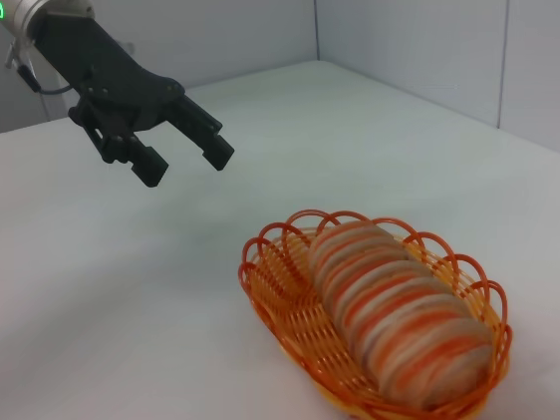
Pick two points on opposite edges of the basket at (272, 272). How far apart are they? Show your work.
Physical span ≈ 13.4 cm
Edges: (255, 310), (506, 323)
Span in pixels = √((506 - 255)² + (323 - 310)²) = 251 px
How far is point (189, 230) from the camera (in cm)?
51.8
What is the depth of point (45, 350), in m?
0.399
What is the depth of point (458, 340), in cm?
28.6
